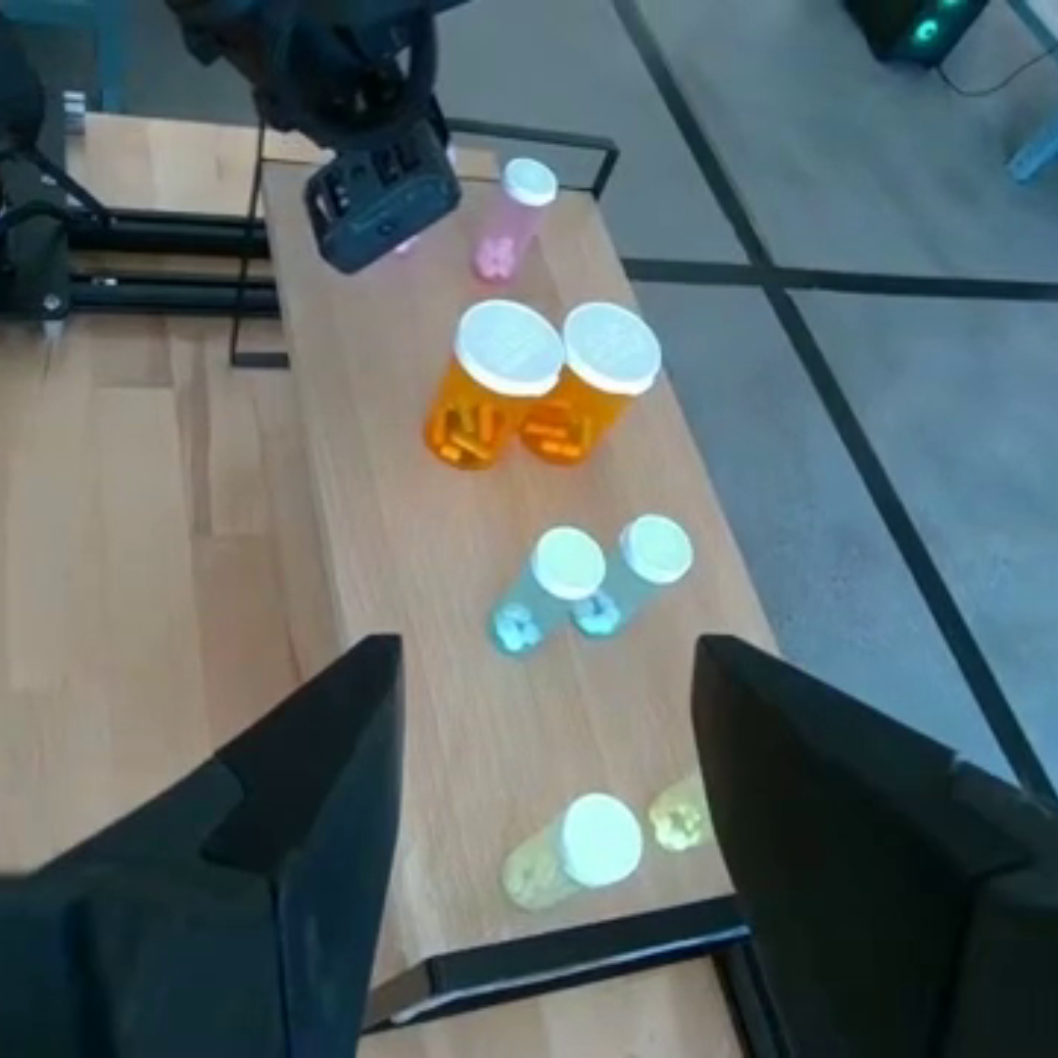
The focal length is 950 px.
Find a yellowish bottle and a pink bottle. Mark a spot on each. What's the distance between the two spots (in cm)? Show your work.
Yellowish bottle: at (577, 856), depth ≈ 28.9 cm
Pink bottle: at (518, 207), depth ≈ 46.5 cm
Difference across the image ≈ 25.6 cm
Depth difference = 46.5 - 28.9 = 17.6 cm
Distance = √(difference across the image² + depth difference²) = √(25.6² + 17.6²) = 31.1 cm
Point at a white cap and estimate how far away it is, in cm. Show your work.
Location: (512, 354)
Edge pixels: (456, 348), (562, 348)
Size in pixels = 562 - 456 = 106 px
Real size ≈ 4.6 cm
Depth = focal length · real size / size in pixels = 950 · 4.6 / 106 = 41.2 cm
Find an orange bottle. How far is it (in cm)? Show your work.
Location: (609, 339)
Edge pixels: (562, 464), (628, 310)
Size in pixels = √((628 - 562)² + (464 - 310)²) = 168 px
Real size ≈ 7.6 cm
Depth = focal length · real size / size in pixels = 950 · 7.6 / 168 = 43.0 cm
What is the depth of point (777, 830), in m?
0.084
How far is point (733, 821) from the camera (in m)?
0.093
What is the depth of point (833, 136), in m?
2.724
